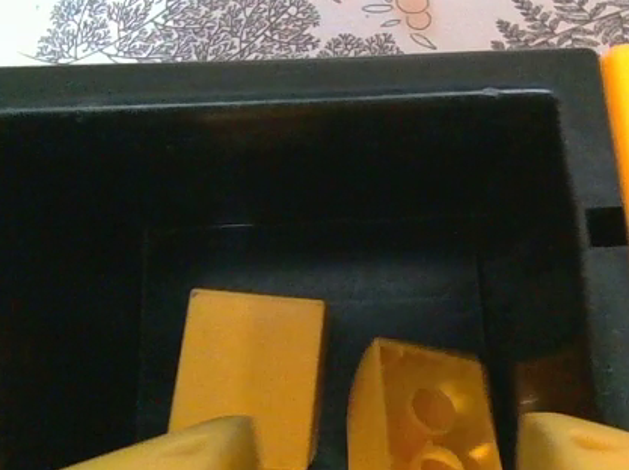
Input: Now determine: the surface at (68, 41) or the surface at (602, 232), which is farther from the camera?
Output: The surface at (68, 41)
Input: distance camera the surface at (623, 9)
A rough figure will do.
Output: Around 0.19 m
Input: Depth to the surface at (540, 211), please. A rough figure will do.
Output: Around 0.11 m
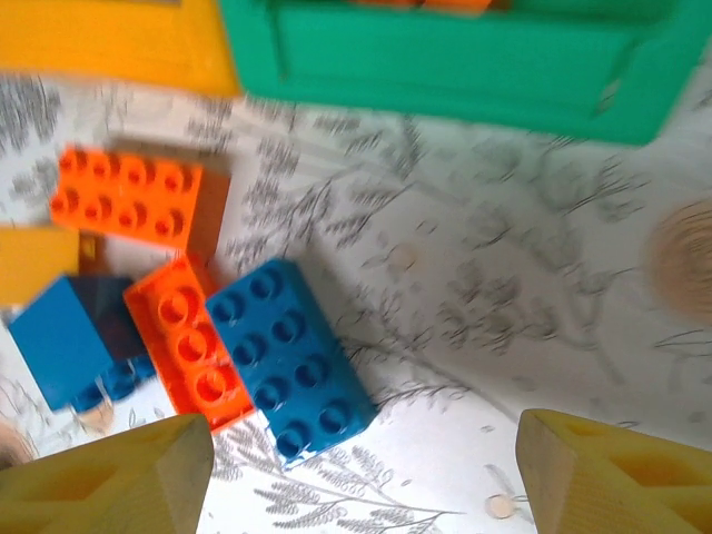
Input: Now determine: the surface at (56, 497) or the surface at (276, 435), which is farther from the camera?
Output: The surface at (276, 435)
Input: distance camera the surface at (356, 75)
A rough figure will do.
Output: Around 0.12 m
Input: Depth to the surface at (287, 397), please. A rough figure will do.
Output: Around 0.14 m
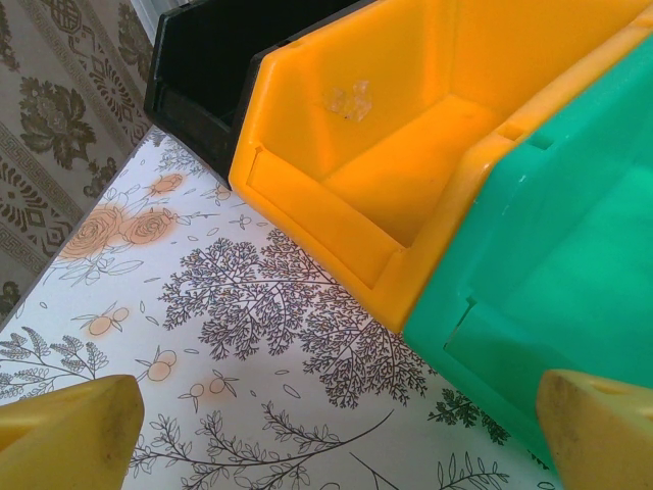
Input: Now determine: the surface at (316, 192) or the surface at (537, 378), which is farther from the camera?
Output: The surface at (316, 192)
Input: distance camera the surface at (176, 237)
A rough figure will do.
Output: Around 0.23 m
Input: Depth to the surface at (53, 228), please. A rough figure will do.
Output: Around 0.32 m
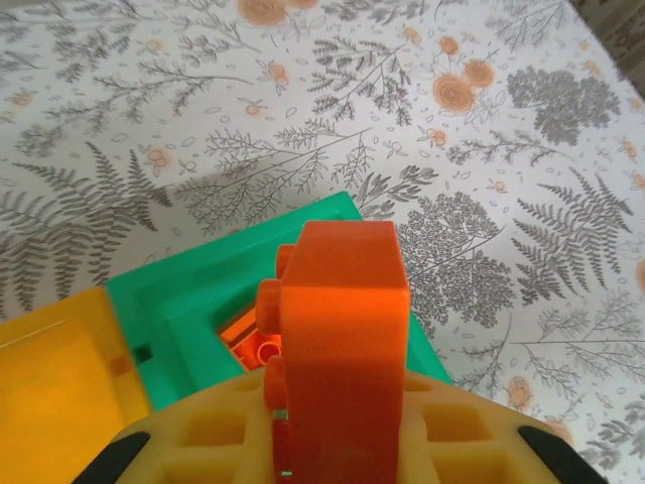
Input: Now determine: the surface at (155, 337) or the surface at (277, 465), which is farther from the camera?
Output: The surface at (155, 337)
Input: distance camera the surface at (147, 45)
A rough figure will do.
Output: Around 0.29 m
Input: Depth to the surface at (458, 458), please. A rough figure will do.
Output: Around 0.06 m
